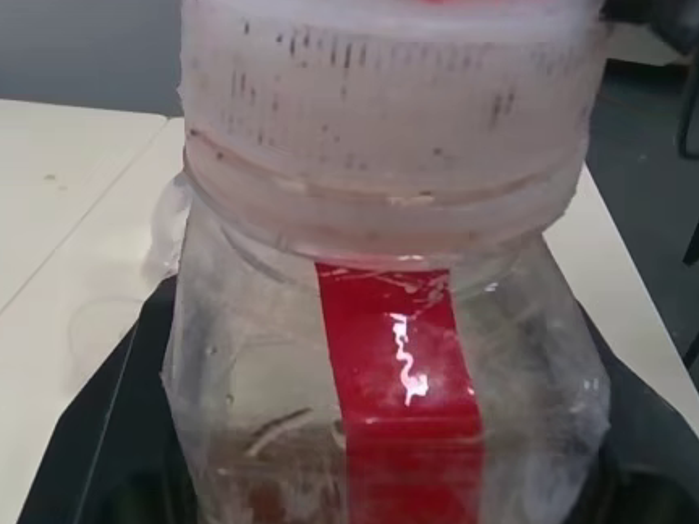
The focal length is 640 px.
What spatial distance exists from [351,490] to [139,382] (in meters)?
0.024

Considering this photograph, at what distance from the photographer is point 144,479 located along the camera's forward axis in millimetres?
58

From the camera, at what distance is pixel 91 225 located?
435mm

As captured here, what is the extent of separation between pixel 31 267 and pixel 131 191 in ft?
0.371

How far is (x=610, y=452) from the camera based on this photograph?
0.064 meters

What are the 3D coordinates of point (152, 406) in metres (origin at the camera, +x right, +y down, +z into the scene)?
(-0.020, 0.015, 0.064)

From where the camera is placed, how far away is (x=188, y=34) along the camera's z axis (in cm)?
5.8

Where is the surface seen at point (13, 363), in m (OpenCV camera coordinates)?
(-0.177, 0.054, 0.323)

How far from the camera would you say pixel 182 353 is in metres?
0.064

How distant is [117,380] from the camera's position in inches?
2.61

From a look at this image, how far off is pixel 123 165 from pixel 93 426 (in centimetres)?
48.9

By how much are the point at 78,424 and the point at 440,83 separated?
48 millimetres

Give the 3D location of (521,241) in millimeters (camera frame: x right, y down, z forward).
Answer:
(16, -2, 63)

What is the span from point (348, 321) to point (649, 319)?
40.1 cm

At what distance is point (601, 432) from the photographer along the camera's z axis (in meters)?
0.064

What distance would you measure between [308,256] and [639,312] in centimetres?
40.6

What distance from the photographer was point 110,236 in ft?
1.401

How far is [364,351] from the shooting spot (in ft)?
0.192
